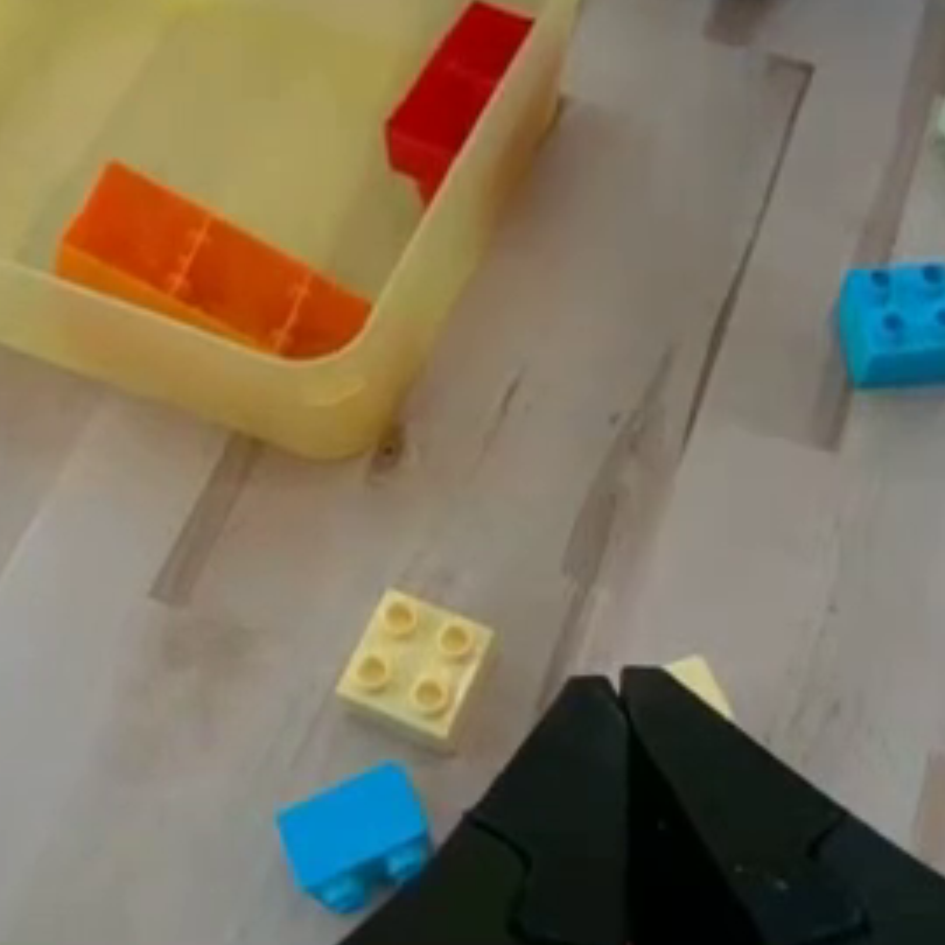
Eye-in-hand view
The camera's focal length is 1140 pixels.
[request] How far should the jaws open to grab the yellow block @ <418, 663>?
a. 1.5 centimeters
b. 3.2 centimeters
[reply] b
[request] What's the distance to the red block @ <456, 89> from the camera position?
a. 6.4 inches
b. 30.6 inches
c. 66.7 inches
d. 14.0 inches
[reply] d
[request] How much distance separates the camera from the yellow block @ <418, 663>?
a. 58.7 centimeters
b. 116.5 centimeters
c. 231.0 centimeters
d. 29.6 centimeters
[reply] d
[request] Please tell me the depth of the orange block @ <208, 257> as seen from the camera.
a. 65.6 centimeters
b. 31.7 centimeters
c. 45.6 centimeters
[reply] b
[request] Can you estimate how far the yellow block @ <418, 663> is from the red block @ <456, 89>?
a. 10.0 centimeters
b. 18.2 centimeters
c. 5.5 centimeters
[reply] b
